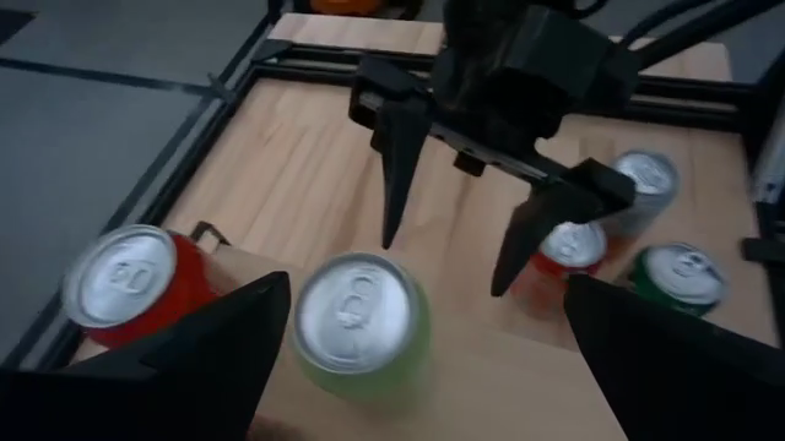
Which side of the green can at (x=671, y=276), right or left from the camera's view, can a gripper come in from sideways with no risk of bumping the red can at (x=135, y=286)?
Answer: right
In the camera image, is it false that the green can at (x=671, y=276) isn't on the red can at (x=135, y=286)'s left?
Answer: no
